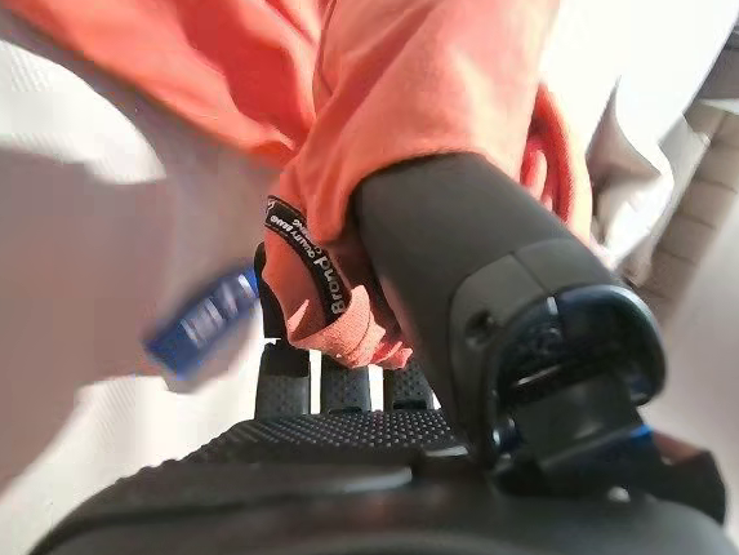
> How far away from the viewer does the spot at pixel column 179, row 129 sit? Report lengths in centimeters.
21.2 cm
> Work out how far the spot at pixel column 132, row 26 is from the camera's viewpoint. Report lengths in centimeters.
17.5 cm
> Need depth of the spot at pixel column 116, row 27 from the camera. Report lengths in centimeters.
17.2 cm
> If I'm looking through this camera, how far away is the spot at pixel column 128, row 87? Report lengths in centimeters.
18.8 cm
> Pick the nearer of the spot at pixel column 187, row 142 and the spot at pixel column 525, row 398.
the spot at pixel column 525, row 398
